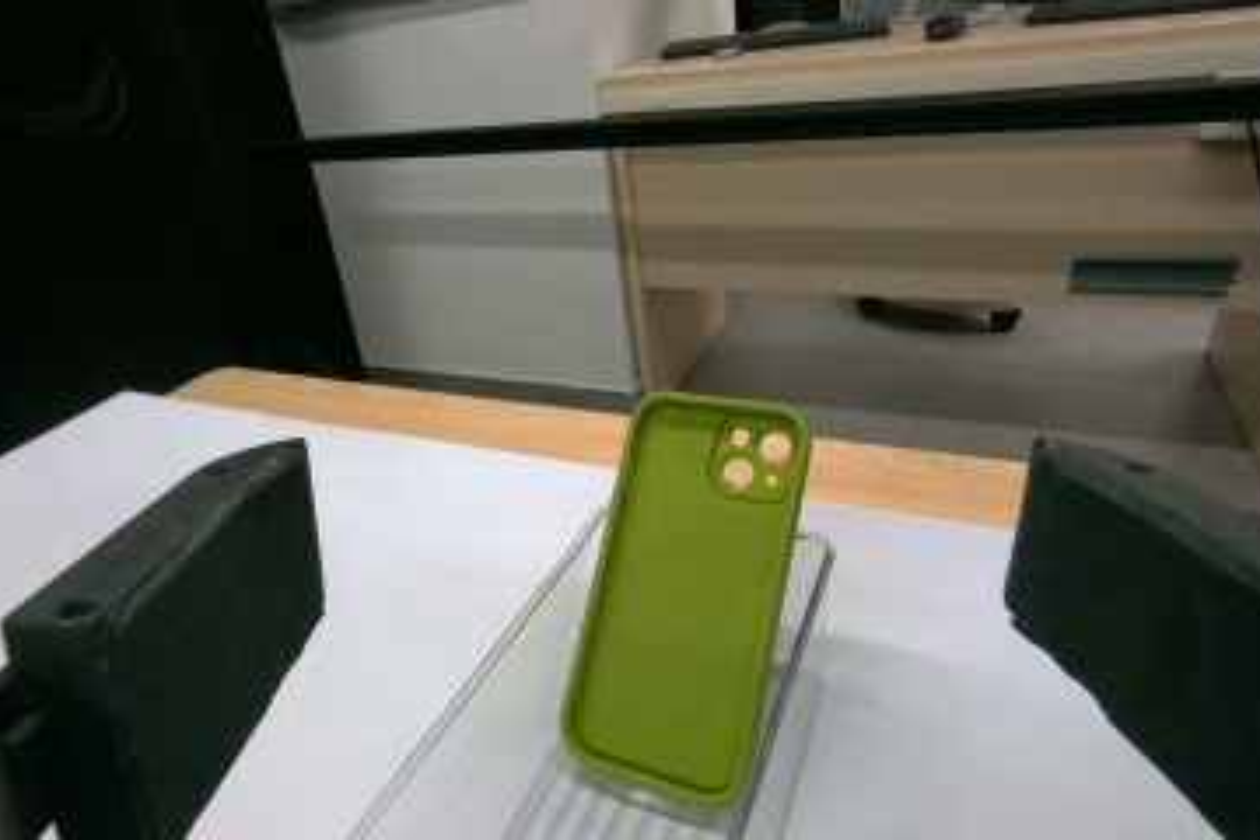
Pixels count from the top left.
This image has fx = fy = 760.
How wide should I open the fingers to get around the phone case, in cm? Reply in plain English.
Something like 7.5 centimeters.

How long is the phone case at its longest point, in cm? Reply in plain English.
15.1 centimeters end to end.

